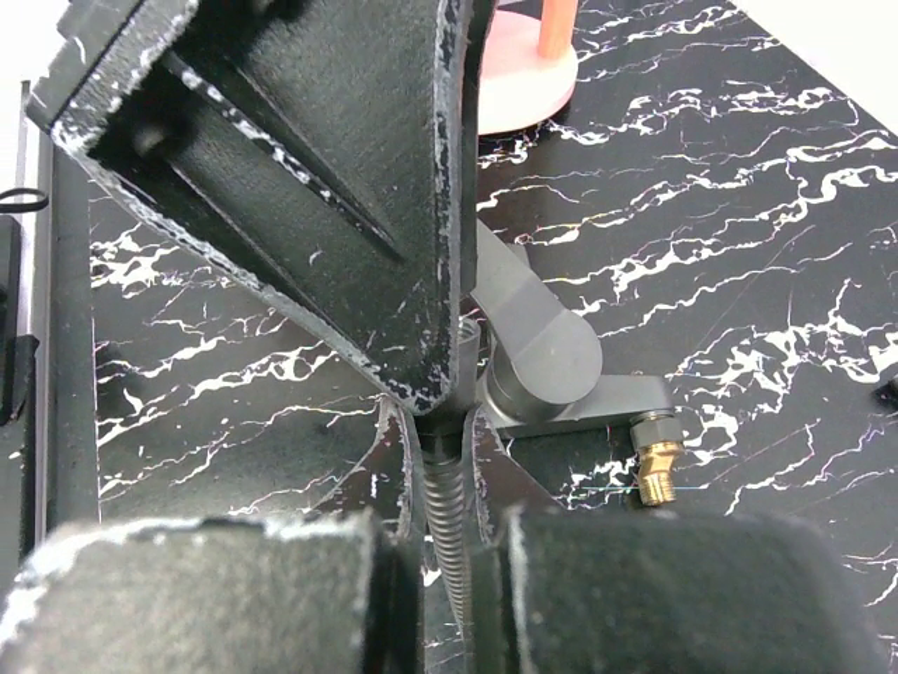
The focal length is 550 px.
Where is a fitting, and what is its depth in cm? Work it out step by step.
Location: (655, 431)
Edges: (654, 413), (665, 502)
Size in pixels = √((665 - 654)² + (502 - 413)²) = 90 px
Physical size ≈ 5.1 cm
Distance = focal length · physical size / size in pixels = 550 · 5.1 / 90 = 31.2 cm
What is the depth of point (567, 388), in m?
0.277
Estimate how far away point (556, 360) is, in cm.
27.8
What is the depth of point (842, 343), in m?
0.384
